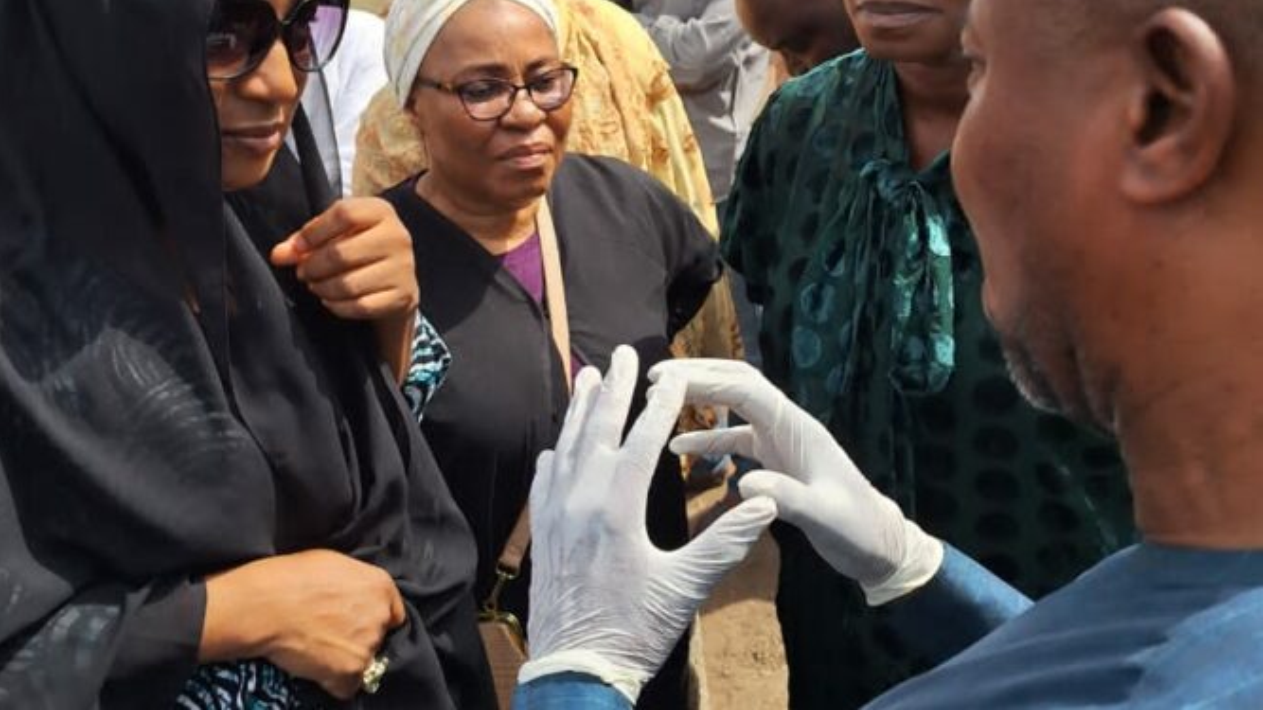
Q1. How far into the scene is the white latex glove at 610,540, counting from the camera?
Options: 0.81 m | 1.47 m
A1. 1.47 m

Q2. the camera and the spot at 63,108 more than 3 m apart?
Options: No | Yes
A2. No

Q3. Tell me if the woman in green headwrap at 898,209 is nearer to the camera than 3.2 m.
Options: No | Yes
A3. Yes

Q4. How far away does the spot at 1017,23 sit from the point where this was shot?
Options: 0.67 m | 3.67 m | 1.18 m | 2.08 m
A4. 1.18 m

